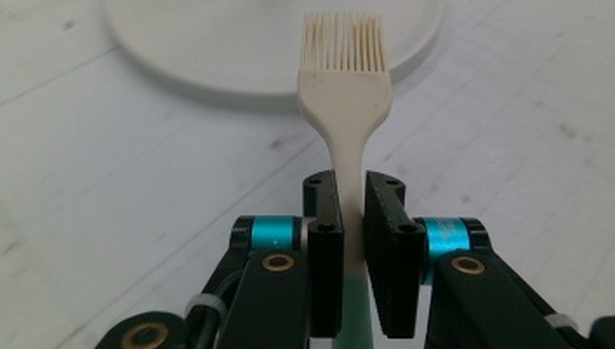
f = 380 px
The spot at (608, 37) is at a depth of 23.7 centimeters.
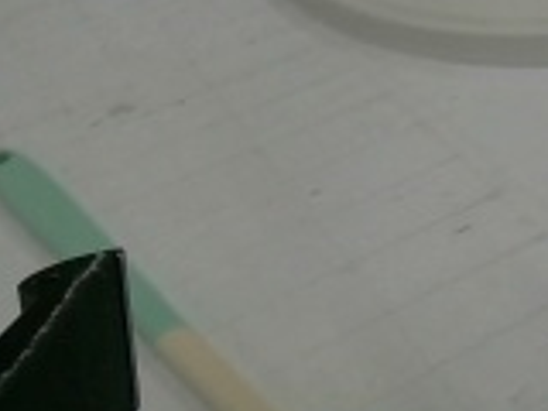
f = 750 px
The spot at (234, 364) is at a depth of 17.6 centimeters.
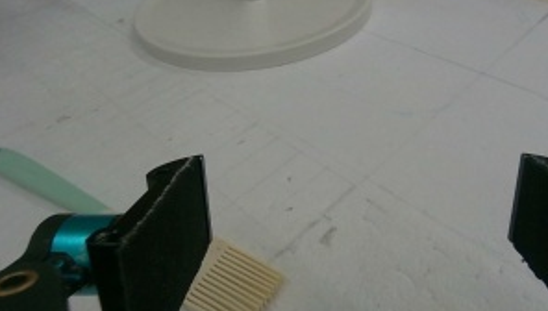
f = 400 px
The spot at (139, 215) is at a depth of 7.6 centimeters.
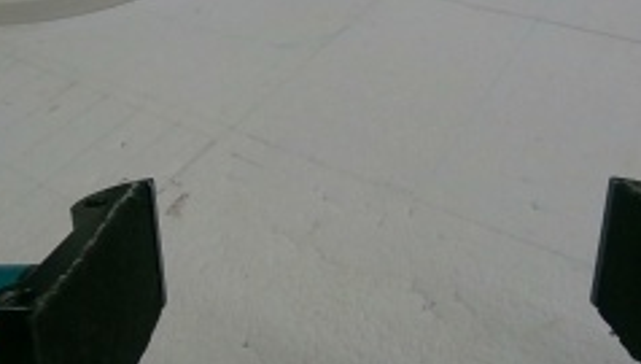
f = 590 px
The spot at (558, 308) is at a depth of 14.9 centimeters.
